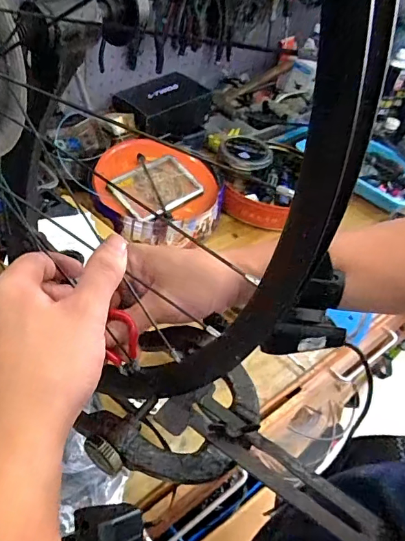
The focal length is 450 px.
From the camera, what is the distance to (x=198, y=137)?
4.132 ft

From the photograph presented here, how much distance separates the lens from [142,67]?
1119 millimetres

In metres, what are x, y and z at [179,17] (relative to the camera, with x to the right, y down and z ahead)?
(-0.070, -0.614, 1.103)

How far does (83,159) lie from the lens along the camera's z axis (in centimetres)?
99.6

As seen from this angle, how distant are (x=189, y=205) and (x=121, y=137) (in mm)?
253

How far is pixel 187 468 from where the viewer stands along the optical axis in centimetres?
28.5

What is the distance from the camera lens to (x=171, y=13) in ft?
3.543

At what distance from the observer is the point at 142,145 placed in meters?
1.019

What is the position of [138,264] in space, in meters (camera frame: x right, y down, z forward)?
(-0.053, -0.005, 0.339)

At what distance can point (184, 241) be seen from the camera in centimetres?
92.6

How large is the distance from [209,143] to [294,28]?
1.600ft

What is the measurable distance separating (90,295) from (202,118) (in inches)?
42.98

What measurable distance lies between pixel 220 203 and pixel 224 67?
0.548m

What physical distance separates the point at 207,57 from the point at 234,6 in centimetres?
13.4

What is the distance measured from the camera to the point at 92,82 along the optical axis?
3.365 feet

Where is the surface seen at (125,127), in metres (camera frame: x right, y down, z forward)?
(-0.195, -0.335, 1.048)

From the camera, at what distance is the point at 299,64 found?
1458mm
